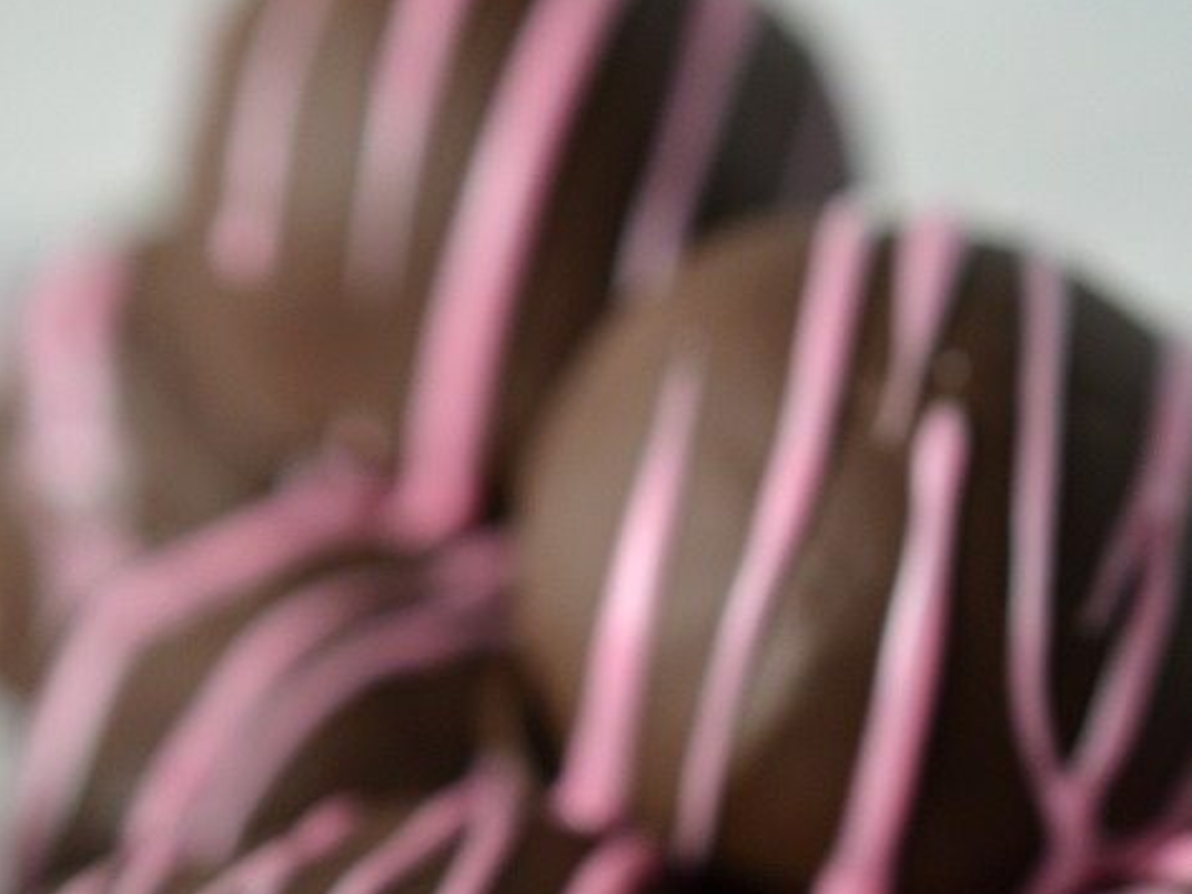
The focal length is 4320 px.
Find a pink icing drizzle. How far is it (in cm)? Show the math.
Position in the image: (776, 516)
Endpoints: (680, 859), (857, 213)
Size in pixels = √((857 − 680)² + (859 − 213)²) = 670 px
Actual size ≈ 3.1 cm
Depth = focal length × actual size ÷ size in pixels = 4320 × 3.1 ÷ 670 = 20.0 cm
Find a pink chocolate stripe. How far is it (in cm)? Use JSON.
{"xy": [511, 205], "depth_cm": 22.9}
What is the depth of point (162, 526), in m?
0.239
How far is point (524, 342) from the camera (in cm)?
23.0
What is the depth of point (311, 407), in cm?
23.8
